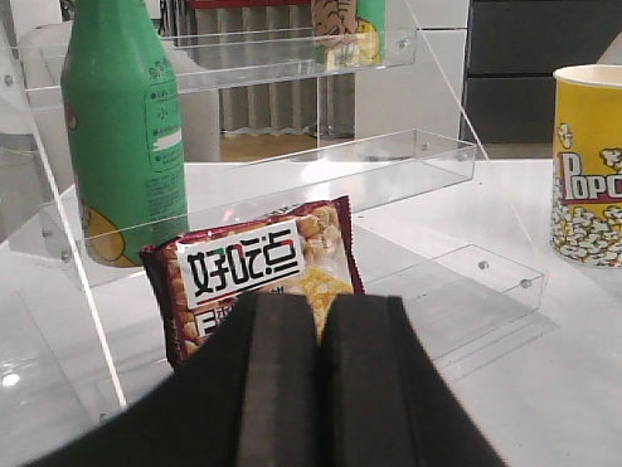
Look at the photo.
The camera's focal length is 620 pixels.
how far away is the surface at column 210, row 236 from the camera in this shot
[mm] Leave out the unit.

362

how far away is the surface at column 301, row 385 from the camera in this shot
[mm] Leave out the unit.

88

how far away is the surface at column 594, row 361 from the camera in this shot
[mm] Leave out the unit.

456

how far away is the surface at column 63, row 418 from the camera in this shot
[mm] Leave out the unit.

414

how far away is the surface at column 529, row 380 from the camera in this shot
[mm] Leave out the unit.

437

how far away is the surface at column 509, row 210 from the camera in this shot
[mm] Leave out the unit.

736

